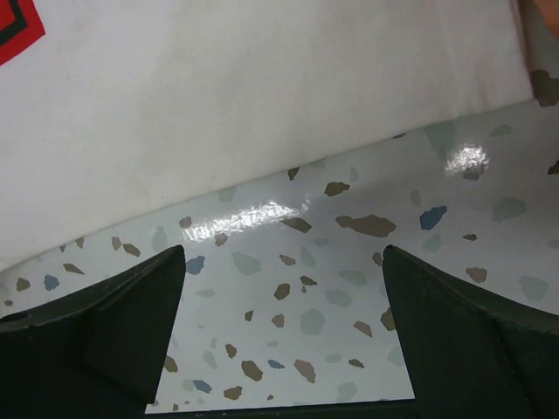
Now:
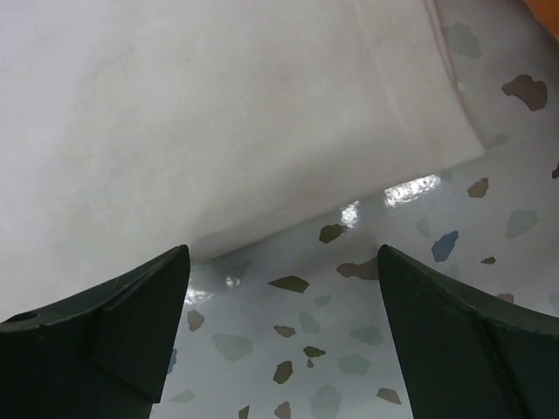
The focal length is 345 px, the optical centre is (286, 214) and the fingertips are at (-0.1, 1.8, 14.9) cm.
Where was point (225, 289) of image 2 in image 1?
[245, 218]
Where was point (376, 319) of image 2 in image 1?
[362, 266]
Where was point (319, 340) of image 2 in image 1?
[313, 272]
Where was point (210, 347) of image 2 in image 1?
[229, 261]
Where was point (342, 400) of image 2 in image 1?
[325, 323]
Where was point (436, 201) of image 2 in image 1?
[431, 176]
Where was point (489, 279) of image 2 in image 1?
[467, 253]
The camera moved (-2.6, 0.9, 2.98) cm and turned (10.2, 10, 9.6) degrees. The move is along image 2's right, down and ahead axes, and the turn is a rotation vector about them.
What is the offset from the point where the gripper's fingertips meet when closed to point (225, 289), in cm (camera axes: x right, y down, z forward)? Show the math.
In image 1: (245, 218)
Lens distortion: small
Without the rotation = (245, 218) rotated by (-10.2, -10, -9.6) degrees = (187, 294)
Shift in x = 187 - 225 = -38 px
Pixels from centre = 187 - 286 = -99 px
Depth = (focal length * move right - pixels from centre * move ahead) / shift = (345 * (-2.6) - (-99) * 2.98) / (-38) = (-897 - (-295.02)) / (-38) = -601.98 / (-38) = 15.8 cm
Right of the camera = (x - centre x) * depth / focal length = (225 - 286) * 15.8 / 345 = -2.8 cm
Down from the camera = (y - centre y) * depth / focal length = (289 - 214) * 15.8 / 345 = 3.4 cm
From the fingertips = (right, down, depth) - fingertips = (-2.8, 3.4, 15.8) - (-0.1, 1.8, 14.9) = (-2.7, 1.6, 0.9) cm
Would the fingertips close on that exact spot? maybe
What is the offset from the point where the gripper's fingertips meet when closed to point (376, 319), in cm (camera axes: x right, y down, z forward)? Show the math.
In image 1: (362, 266)
Lens distortion: small
Without the rotation = (362, 266) rotated by (-10.2, -10, -9.6) degrees = (315, 320)
Shift in x = 315 - 376 = -61 px
Pixels from centre = 315 - 286 = 29 px
Depth = (focal length * move right - pixels from centre * move ahead) / shift = (345 * (-2.6) - 29 * 2.98) / (-61) = (-897 - 86.42) / (-61) = -983.42 / (-61) = 16.1 cm
Right of the camera = (x - centre x) * depth / focal length = (376 - 286) * 16.1 / 345 = 4.2 cm
Down from the camera = (y - centre y) * depth / focal length = (319 - 214) * 16.1 / 345 = 4.9 cm
From the fingertips = (right, down, depth) - fingertips = (4.2, 4.9, 16.1) - (-0.1, 1.8, 14.9) = (4.3, 3.1, 1.2) cm
Would the fingertips close on that exact spot? no
